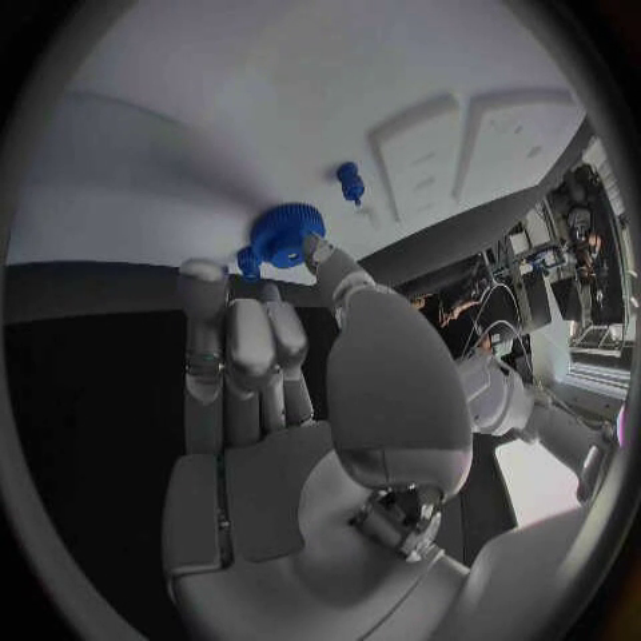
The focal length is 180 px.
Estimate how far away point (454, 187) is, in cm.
11.8
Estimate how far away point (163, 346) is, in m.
0.380
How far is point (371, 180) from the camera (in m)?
0.109
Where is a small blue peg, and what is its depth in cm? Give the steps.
Pixel: (351, 180)
Endpoints: (344, 164), (359, 206)
Size in the image = √((359 − 344)² + (206 − 164)²) = 45 px
Real size ≈ 2.4 cm
Distance from the camera = focal length × real size / size in the image = 180 × 2.4 / 45 = 9.6 cm
